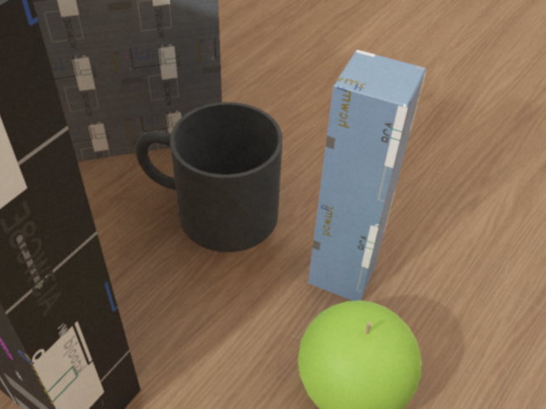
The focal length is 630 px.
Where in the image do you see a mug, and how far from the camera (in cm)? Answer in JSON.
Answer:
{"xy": [222, 150], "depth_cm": 52.7}

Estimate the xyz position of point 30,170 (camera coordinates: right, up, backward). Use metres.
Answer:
(-0.094, 0.013, -0.238)

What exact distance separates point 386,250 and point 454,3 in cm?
40.0

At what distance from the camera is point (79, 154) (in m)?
0.56

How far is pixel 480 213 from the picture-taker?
21.16 inches

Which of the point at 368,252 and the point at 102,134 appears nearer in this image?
the point at 368,252

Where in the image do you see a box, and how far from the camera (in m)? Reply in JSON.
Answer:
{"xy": [362, 169], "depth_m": 0.377}

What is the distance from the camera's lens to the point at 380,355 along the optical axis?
36.8 cm

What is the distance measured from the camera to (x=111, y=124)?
54.2 cm

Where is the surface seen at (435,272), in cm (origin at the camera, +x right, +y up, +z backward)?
(12.7, -5.3, -49.5)

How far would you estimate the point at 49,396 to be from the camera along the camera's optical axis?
324mm

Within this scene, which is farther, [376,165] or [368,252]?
[368,252]

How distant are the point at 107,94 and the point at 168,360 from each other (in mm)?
227

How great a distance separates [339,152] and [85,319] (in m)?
0.17

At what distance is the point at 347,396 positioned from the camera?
0.37m

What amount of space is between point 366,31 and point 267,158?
11.21 inches

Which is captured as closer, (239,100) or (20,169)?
(20,169)

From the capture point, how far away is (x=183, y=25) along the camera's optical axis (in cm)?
49.0

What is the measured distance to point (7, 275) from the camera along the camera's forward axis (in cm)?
25.3
